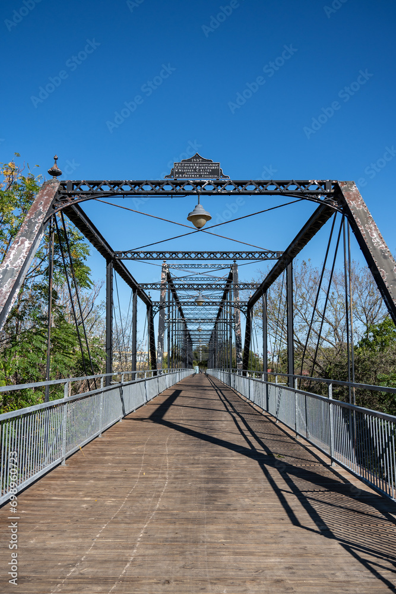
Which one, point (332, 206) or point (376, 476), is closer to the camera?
point (376, 476)

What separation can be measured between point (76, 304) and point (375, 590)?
25.7 m

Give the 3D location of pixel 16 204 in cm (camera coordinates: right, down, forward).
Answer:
(-510, -262, 1339)

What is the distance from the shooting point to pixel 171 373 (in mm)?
29188

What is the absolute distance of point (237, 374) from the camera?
920 inches

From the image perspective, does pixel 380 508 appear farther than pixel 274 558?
Yes

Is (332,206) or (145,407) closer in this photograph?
(332,206)

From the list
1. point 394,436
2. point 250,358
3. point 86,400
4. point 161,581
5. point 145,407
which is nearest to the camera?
point 161,581

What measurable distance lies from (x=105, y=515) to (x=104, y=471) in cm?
196

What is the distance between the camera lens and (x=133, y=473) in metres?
6.58

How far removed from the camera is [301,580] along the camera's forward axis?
3324mm

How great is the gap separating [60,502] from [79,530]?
1.00 meters

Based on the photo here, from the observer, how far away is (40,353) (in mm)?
11570

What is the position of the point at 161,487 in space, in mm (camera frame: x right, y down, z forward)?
(-452, 2338, 5836)

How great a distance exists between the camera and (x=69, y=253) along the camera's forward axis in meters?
11.4

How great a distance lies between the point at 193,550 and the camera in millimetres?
3850

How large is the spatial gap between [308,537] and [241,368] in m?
27.5

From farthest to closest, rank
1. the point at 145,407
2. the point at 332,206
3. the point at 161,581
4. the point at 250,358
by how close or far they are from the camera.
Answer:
the point at 250,358 → the point at 145,407 → the point at 332,206 → the point at 161,581

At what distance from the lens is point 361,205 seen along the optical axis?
9.97 metres

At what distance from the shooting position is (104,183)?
423 inches

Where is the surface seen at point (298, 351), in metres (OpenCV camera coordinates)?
(6.99, 3.78, 33.09)

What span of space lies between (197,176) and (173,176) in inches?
21.4

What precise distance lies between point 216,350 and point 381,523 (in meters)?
72.4
